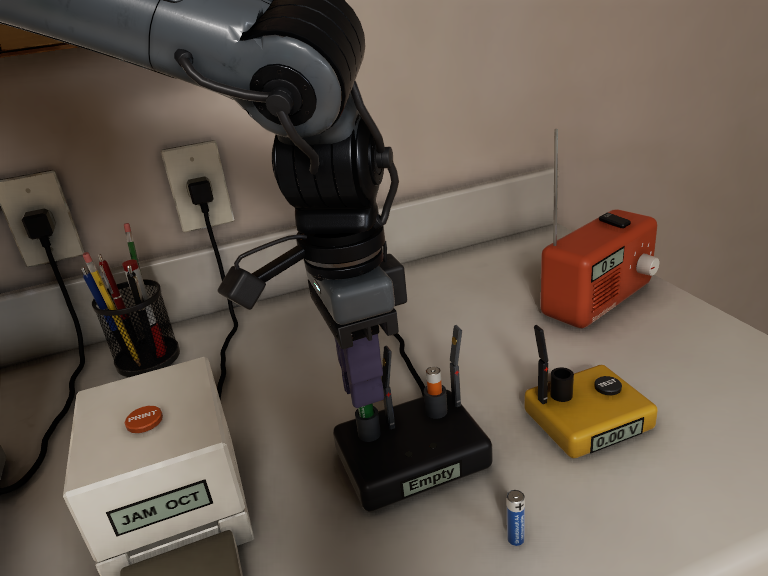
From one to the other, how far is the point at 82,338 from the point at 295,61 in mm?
613

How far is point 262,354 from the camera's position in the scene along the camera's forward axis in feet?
2.57

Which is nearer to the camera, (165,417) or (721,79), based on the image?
(165,417)

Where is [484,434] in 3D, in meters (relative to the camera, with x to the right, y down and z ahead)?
(0.093, 0.135, 0.563)

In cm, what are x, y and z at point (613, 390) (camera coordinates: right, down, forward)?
(22.5, 10.0, 59.6)

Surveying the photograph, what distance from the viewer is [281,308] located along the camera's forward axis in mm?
888

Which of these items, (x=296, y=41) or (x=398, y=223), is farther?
(x=398, y=223)

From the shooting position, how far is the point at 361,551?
1.653 ft

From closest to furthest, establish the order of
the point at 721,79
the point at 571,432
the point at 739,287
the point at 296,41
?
the point at 296,41, the point at 571,432, the point at 721,79, the point at 739,287

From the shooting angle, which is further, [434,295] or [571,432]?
[434,295]

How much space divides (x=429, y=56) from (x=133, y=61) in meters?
0.58

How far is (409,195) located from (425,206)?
3.1cm

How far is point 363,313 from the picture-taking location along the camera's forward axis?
0.46 metres

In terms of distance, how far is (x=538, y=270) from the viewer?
0.91 meters

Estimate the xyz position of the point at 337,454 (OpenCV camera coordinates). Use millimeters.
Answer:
(-46, 166, 608)

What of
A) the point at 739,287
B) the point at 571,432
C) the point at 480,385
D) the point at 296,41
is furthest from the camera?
the point at 739,287

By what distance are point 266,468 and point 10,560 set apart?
230mm

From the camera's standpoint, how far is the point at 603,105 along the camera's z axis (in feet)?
3.33

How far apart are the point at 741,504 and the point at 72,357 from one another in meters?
0.79

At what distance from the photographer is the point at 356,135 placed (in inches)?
16.48

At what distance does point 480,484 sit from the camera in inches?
21.83

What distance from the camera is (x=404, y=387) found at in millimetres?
693

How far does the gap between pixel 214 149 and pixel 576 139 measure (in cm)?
59.2
